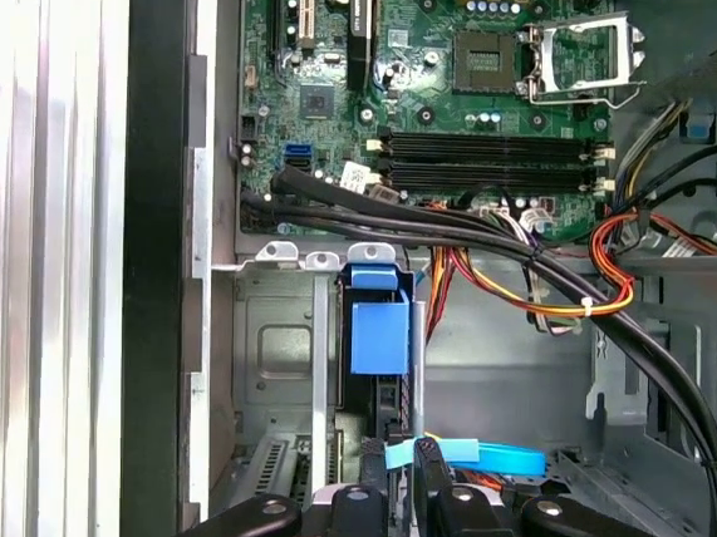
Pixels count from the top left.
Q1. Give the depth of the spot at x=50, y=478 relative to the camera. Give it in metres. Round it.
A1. around 0.34 m

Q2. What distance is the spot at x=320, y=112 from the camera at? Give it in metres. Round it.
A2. around 0.32 m

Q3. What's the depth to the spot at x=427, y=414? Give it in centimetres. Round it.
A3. around 34 cm

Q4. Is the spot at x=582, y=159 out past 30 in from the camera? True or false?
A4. false

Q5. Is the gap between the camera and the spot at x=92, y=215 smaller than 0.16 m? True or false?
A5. false

